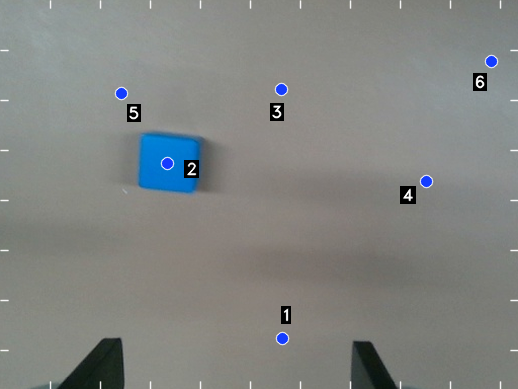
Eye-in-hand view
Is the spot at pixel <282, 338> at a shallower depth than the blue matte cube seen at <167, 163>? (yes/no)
no
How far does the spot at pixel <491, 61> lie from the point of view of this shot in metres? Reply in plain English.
The camera is 0.397 meters from the spot at pixel <491, 61>.
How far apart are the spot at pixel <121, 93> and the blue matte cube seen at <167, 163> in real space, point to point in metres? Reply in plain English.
About 0.093 meters, straight-line.
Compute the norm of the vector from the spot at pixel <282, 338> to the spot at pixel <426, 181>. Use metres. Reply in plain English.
Estimated: 0.239 meters.
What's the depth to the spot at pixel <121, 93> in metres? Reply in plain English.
Depth: 0.384 meters.
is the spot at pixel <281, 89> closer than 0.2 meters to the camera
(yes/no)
no
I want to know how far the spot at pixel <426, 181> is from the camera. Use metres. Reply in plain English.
That's 0.420 meters.
